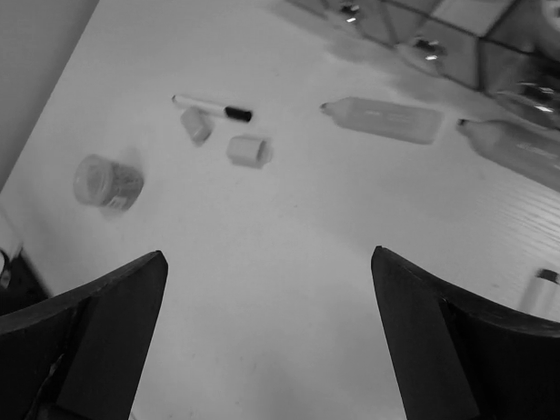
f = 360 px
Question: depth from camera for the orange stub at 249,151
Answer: 341 millimetres

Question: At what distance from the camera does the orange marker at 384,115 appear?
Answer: 285 millimetres

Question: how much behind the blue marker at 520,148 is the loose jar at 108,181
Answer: 172 millimetres

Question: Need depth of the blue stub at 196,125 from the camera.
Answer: 388 millimetres

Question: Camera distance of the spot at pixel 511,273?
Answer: 227 millimetres

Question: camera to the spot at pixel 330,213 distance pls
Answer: 302 millimetres

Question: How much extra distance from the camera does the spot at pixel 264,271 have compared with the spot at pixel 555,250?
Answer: 103 millimetres

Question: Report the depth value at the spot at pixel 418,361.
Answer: 100 millimetres

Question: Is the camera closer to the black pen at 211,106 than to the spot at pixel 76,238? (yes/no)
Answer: Yes

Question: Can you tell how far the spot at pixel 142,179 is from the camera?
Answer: 439 millimetres

